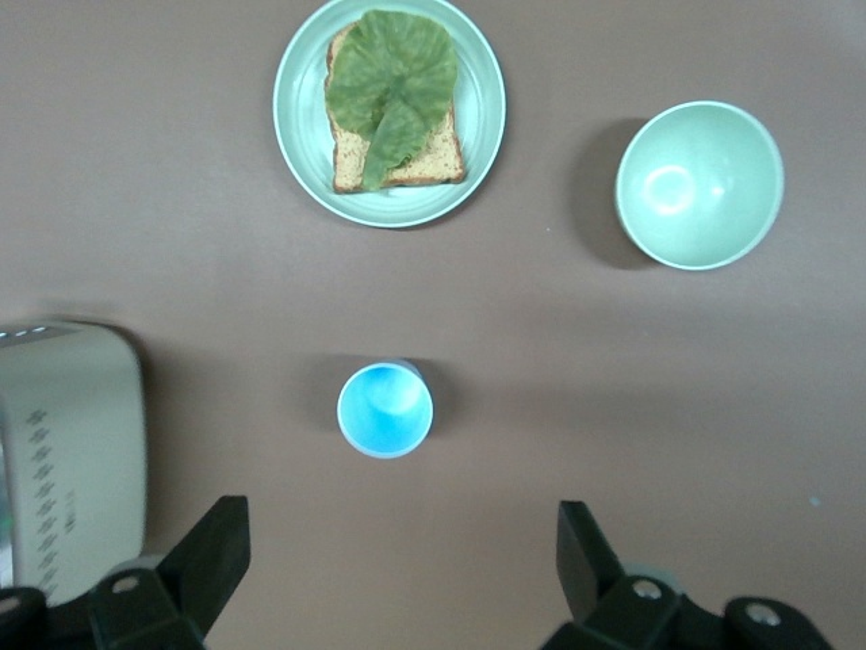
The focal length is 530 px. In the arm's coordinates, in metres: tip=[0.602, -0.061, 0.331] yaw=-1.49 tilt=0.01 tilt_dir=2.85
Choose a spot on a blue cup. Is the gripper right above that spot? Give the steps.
Blue cup: at (386, 402)
Going straight down, the gripper lands at: (427, 363)
Offset right in the image ≈ -0.040 m
Offset up in the image ≈ -0.037 m
Image right, in the arm's axes = (cos(yaw), sin(yaw)) = (cos(-1.49), sin(-1.49)) = (0.081, -0.997)
Image up, in the arm's axes = (-sin(yaw), cos(yaw)) = (0.997, 0.081)
Move = offset right × image right + offset up × image up = -0.040 × (0.081, -0.997) + (-0.037) × (0.997, 0.081) = (-0.040, 0.037) m
Goal = tip + move = (0.602, -0.061) + (-0.040, 0.037) = (0.562, -0.024) m
Distance to move = √((-0.040)² + 0.037²) = 0.054 m
Lined up (within 0.02 m)? 0.054 ≥ 0.02, so no
